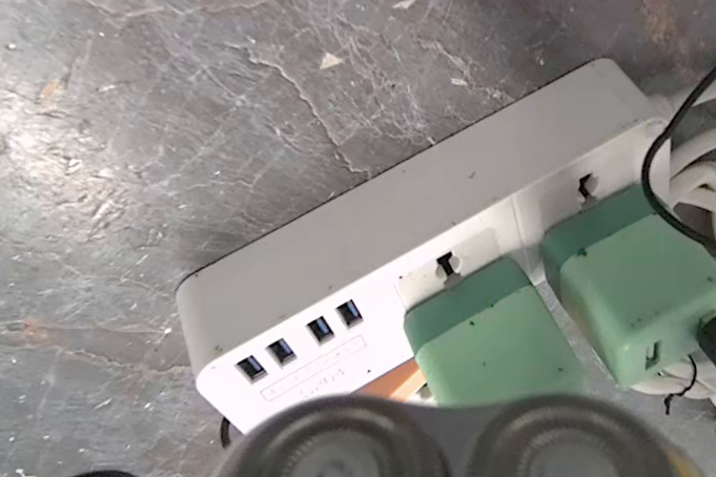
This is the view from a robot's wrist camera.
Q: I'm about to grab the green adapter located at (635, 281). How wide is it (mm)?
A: About 41 millimetres.
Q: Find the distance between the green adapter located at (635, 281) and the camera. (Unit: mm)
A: Roughly 206 millimetres.
